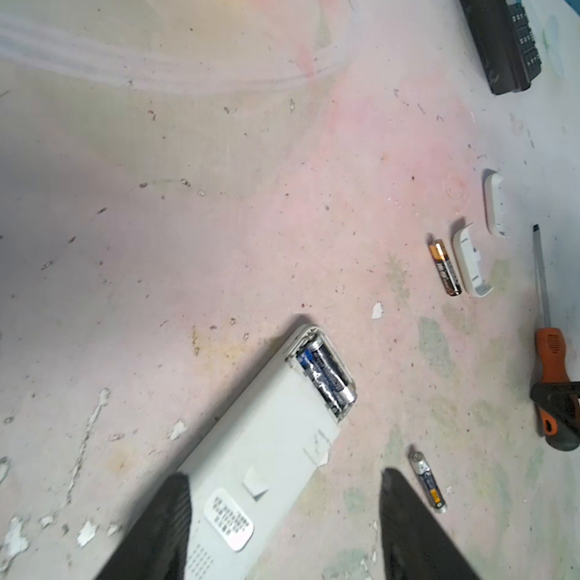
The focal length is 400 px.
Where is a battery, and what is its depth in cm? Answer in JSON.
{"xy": [443, 261], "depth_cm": 30.8}
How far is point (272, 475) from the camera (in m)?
0.193
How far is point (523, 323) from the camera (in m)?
0.383
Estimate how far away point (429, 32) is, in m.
0.347
